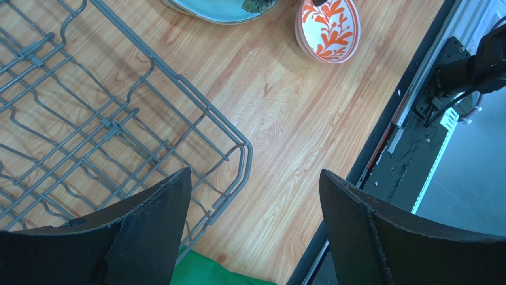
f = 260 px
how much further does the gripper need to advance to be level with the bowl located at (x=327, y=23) 34.3 cm
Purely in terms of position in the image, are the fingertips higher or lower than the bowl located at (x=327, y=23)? lower
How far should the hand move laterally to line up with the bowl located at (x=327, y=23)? right 11.4 cm
